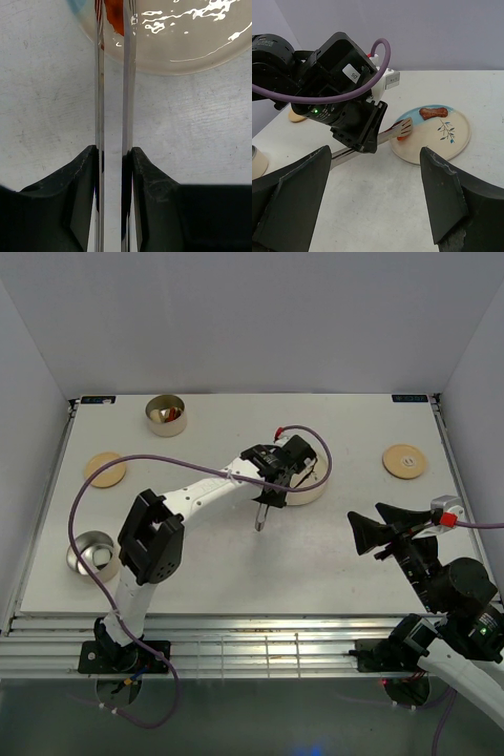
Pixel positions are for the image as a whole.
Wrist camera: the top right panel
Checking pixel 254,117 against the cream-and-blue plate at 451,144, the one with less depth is the cream-and-blue plate at 451,144.
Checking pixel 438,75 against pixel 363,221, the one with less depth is pixel 363,221.
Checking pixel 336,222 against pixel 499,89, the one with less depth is pixel 336,222.
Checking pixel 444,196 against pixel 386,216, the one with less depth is pixel 444,196.
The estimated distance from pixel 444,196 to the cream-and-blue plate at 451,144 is 417 millimeters.
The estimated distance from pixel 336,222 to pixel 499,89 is 556 millimeters.
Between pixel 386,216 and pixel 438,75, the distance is 516 millimeters.
